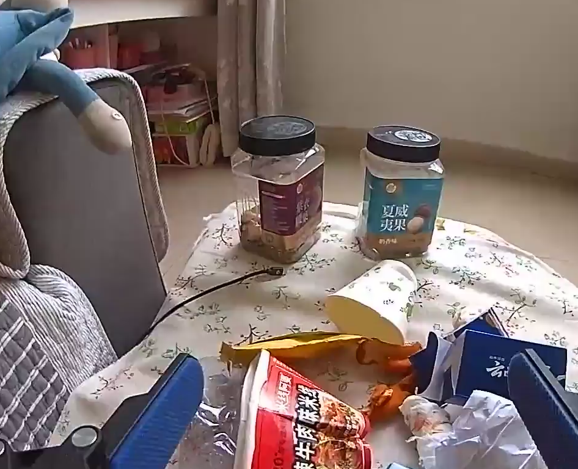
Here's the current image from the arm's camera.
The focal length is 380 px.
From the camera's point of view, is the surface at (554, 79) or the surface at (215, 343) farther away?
surface at (554, 79)
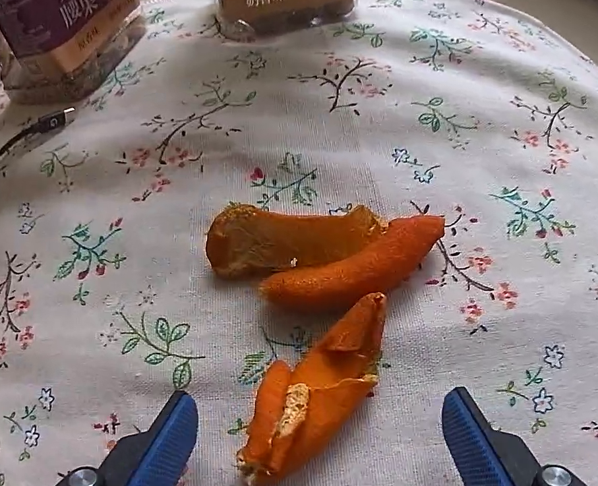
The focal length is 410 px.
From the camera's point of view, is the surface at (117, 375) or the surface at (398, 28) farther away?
surface at (398, 28)
